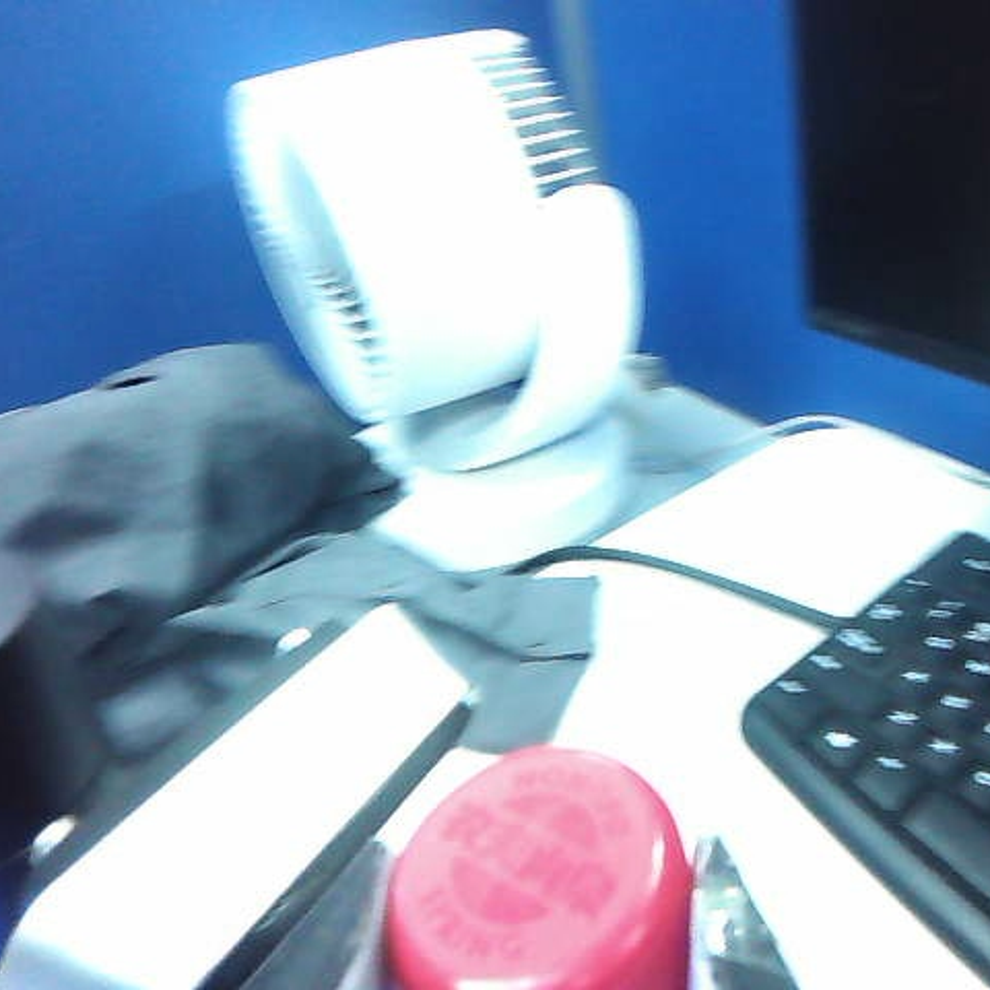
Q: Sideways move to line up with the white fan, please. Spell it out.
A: Left by nine centimetres.
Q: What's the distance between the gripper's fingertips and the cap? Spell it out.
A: One centimetre.
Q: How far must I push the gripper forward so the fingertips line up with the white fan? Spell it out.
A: Thirty-nine centimetres.
